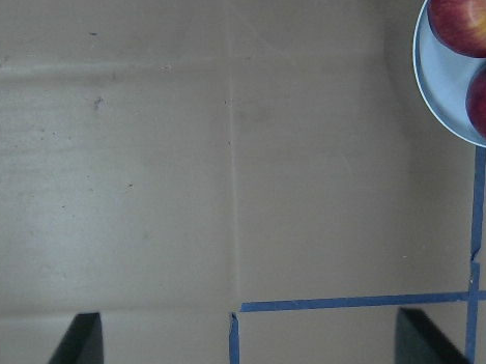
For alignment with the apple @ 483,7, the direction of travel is right.
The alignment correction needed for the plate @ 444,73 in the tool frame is 19.5 cm right and 9.8 cm up.
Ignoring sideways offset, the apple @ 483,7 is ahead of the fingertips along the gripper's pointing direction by 21.5 cm.
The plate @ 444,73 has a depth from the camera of 43.2 cm.
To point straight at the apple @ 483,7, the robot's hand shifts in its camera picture up.
